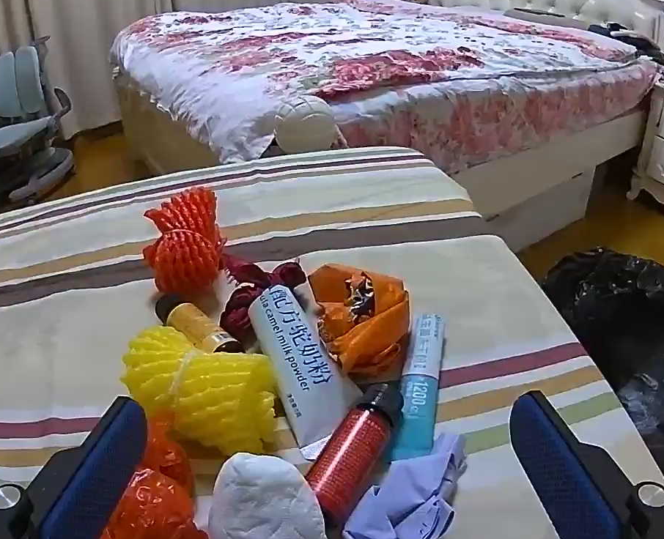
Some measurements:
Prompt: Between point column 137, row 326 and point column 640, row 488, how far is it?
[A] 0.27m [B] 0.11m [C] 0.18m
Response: [A]

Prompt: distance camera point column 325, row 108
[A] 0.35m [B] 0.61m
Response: [B]

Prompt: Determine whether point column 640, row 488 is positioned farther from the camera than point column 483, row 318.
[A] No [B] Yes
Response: [A]

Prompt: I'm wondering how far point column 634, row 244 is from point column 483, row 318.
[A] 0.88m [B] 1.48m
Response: [B]

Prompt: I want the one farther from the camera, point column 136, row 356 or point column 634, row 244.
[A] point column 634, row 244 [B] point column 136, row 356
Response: [A]

